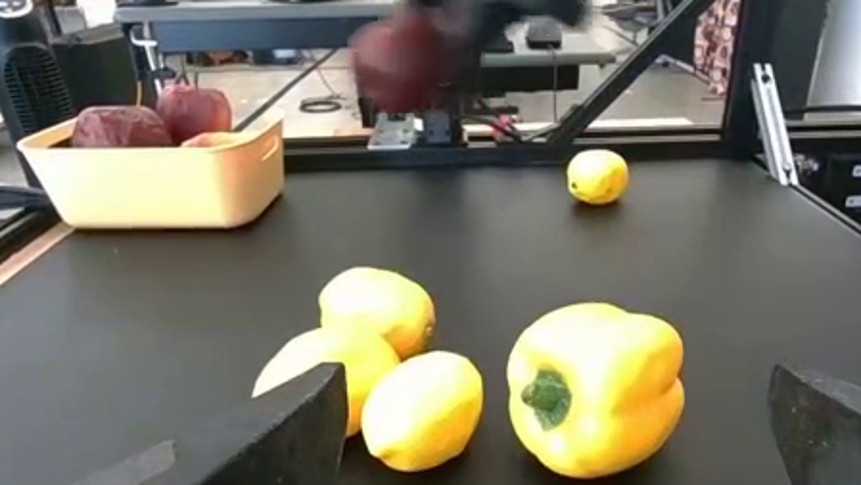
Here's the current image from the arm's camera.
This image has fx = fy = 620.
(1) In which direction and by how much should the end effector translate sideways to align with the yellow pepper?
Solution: Right: 0.030 m.
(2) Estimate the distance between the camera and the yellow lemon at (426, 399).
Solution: Around 0.288 m.
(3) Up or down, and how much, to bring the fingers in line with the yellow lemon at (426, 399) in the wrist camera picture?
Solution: Down: 0.095 m.
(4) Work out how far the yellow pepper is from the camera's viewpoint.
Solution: Around 0.279 m.
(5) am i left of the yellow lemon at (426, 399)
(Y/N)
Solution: N.
